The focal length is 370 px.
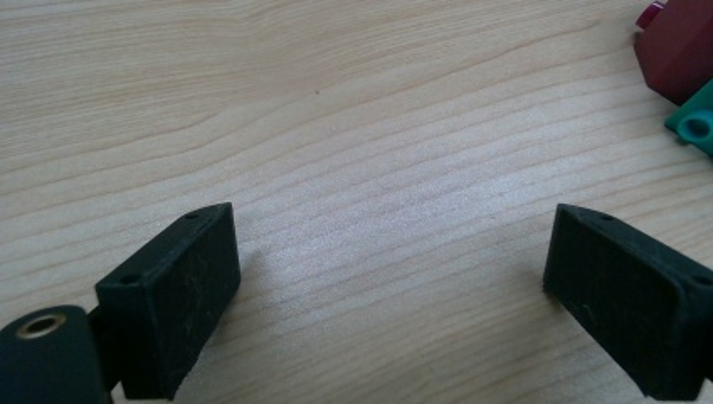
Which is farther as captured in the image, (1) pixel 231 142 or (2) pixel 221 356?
(1) pixel 231 142

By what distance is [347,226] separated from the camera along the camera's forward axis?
4.27 inches

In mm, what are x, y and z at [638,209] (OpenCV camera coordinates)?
(86, 2, 111)

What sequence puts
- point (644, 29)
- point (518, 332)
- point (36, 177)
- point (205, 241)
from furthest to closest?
point (644, 29)
point (36, 177)
point (518, 332)
point (205, 241)

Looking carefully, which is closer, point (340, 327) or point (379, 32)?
point (340, 327)

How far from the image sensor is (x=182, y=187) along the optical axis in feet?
0.375

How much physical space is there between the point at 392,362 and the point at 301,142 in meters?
0.073

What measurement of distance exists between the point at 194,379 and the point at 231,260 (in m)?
0.032

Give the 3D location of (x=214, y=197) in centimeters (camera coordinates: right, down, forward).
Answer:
(-4.4, -0.1, 11.2)

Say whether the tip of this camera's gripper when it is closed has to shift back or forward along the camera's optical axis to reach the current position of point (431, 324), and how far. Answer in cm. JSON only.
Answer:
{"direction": "back", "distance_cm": 1.8}

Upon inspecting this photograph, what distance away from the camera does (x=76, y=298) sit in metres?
0.098

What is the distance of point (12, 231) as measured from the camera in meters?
0.107

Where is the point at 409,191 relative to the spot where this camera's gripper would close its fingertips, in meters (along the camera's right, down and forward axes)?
(0.007, -0.011, 0.000)

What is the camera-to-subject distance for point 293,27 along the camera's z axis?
0.488 feet

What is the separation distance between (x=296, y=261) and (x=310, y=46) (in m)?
0.088

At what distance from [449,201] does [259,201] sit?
5.8 centimetres

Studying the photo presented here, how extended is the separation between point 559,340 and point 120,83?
0.166 meters

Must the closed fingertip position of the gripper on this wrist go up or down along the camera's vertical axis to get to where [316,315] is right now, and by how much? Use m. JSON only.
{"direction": "down", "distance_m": 0.022}

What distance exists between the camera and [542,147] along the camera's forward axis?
0.121 metres

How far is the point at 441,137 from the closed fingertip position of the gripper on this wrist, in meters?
0.036

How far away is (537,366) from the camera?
0.298 ft

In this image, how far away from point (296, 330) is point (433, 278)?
1.54 inches

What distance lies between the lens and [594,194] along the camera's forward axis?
0.113m

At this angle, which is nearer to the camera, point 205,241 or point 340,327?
point 205,241

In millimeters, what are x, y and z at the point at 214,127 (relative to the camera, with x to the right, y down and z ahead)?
(-49, -26, 125)

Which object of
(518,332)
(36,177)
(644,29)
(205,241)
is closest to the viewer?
(205,241)

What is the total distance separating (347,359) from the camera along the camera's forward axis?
0.092 meters
